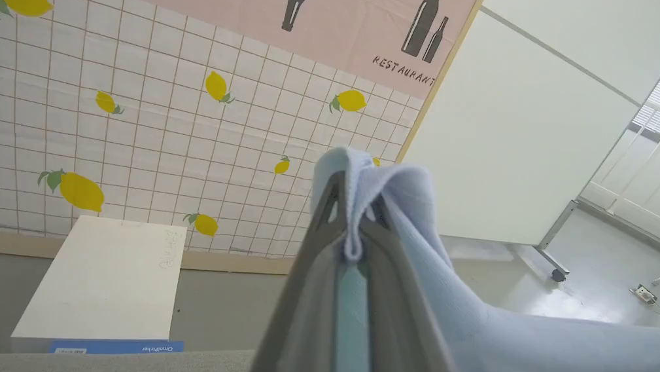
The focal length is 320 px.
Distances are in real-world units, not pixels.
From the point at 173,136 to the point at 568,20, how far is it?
115.5 centimetres

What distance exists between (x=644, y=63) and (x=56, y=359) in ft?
5.811

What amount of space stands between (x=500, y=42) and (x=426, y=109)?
1.267 ft

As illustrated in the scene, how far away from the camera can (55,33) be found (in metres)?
0.505

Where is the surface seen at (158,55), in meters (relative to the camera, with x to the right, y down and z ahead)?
(-0.314, -0.239, 0.567)

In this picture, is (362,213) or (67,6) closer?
(362,213)

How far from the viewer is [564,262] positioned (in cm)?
168.3

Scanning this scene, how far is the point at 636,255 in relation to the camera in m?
2.084

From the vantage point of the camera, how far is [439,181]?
117.0 centimetres

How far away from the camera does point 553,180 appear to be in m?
1.366

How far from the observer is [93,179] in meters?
0.666

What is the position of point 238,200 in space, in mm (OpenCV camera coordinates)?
(-224, 34, 790)

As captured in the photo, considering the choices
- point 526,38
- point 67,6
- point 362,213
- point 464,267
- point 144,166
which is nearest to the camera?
point 362,213

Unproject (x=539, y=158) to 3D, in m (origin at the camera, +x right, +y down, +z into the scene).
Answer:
(0.851, -0.111, 1.262)

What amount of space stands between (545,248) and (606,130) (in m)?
0.751

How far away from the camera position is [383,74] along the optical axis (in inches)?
27.90

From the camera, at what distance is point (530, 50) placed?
3.138ft

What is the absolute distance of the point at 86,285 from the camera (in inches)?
23.22

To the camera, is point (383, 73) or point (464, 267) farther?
point (464, 267)

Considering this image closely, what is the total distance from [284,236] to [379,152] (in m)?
0.343

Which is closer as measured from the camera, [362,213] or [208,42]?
[362,213]

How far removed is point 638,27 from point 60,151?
5.596 feet

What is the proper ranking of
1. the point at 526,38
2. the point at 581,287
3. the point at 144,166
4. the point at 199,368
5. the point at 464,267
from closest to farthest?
the point at 199,368 → the point at 144,166 → the point at 526,38 → the point at 464,267 → the point at 581,287
